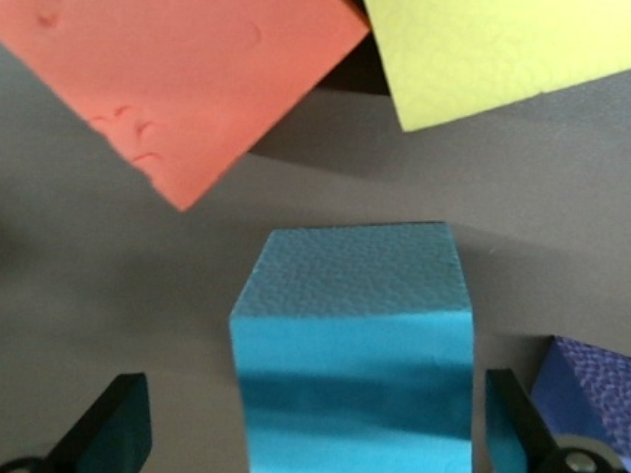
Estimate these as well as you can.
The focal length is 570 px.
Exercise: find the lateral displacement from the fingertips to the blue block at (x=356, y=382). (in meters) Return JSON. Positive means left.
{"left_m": -0.011}

